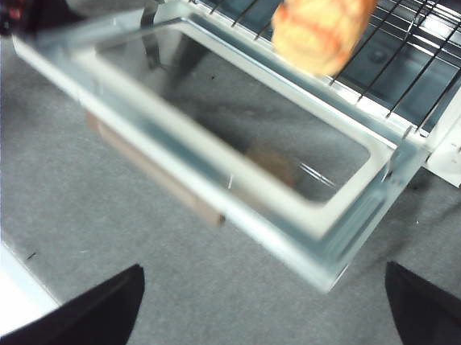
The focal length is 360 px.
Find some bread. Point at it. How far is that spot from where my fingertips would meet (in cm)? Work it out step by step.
Where the fingertips would meet: at (267, 274), depth ~ 12.3 cm
Bread: at (321, 30), depth ~ 24.5 cm
Forward = object depth - fingertip depth = 24.5 - 12.3 = 12.2 cm
Right of the fingertips ~ 3.8 cm
Down from the fingertips ~ -13.6 cm
Straight-line distance = sqrt(forward**2 + right**2 + down**2) = sqrt(12.2**2 + 3.8**2 + (-13.6)**2) = 18.7 cm
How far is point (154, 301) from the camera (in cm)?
31.6
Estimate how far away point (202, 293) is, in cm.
31.3
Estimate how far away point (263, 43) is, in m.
0.34
